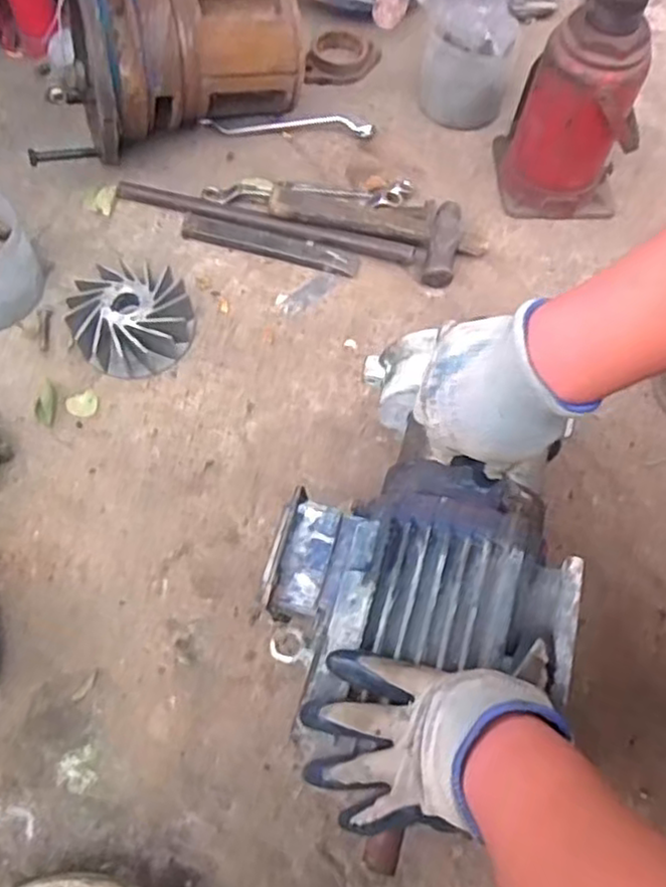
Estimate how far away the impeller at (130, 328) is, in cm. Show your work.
Edges: (64, 321), (195, 321)
Actual span across the line of sight ≈ 15.0 cm
Span in the image = 195 − 64 = 131 px
Focal length ≈ 710 px
Depth = focal length × actual span ÷ span in the image = 710 × 15.0 ÷ 131 = 81.3 cm
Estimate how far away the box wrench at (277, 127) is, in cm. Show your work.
Edges: (200, 124), (375, 128)
Actual span across the line of sight ≈ 23.7 cm
Span in the image = √((375 − 200)² + (128 − 124)²) = 175 px
Depth = focal length × actual span ÷ span in the image = 710 × 23.7 ÷ 175 = 96.2 cm
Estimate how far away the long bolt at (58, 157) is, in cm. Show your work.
Edges: (28, 157), (98, 155)
Actual span across the line of sight ≈ 8.7 cm
Span in the image = √((98 − 28)² + (157 − 155)²) = 70 px
Depth = focal length × actual span ÷ span in the image = 710 × 8.7 ÷ 70 = 88.2 cm
